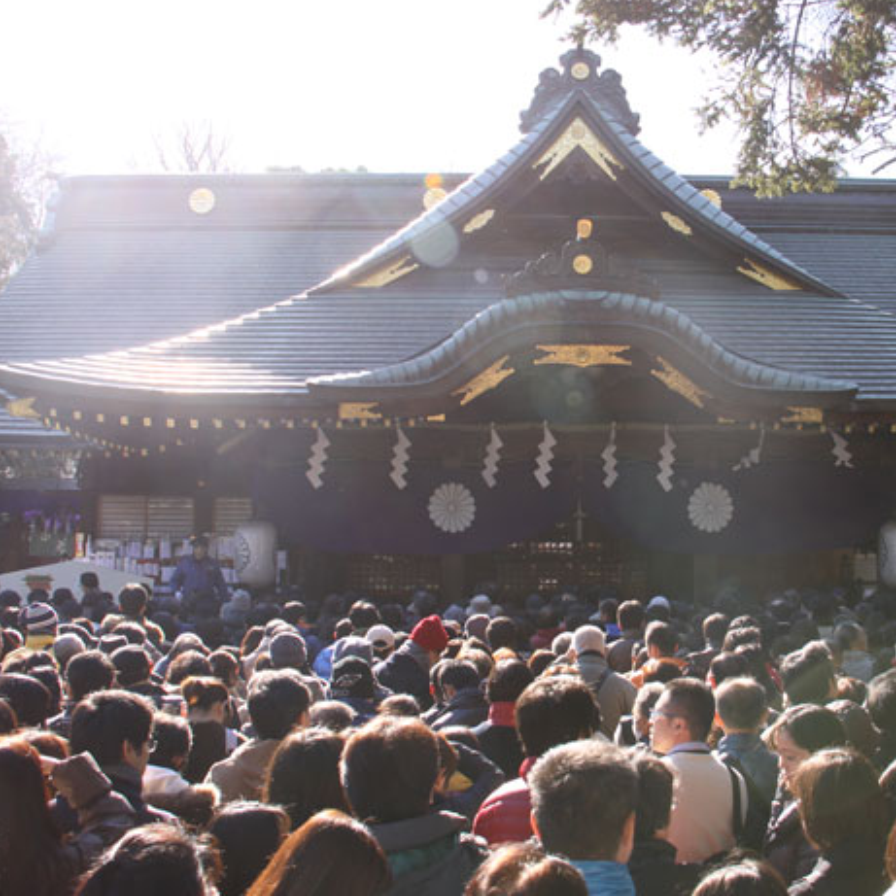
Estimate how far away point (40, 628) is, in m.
7.324
